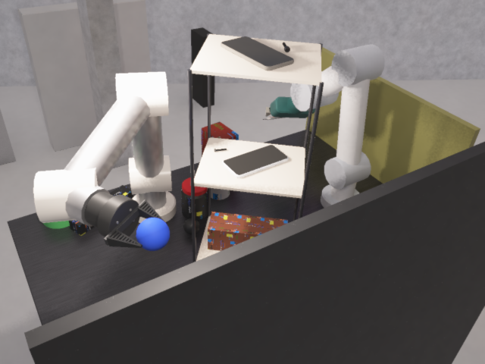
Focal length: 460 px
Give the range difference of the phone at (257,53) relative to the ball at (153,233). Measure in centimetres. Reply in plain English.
Roughly 12.1 centimeters farther from the camera.

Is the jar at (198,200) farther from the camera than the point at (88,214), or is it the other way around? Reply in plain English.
That's the jar at (198,200).

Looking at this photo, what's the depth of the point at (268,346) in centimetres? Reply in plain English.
That's 68.3 centimeters.

